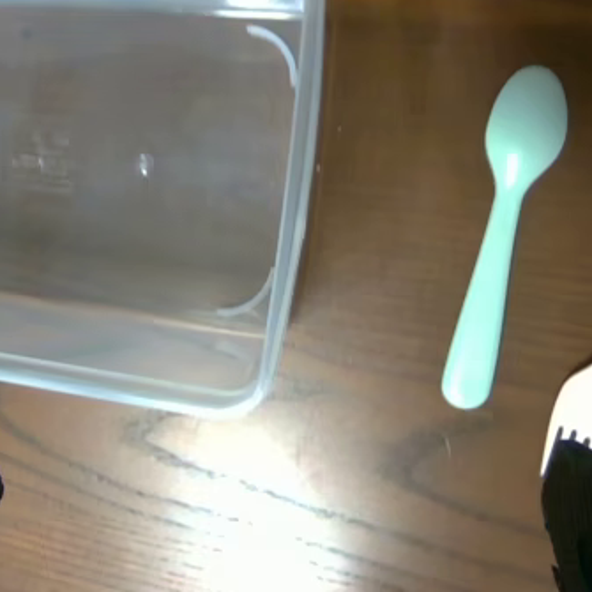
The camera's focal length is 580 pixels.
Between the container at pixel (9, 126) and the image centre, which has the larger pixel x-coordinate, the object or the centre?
the centre
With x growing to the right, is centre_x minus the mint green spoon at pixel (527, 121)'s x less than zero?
yes
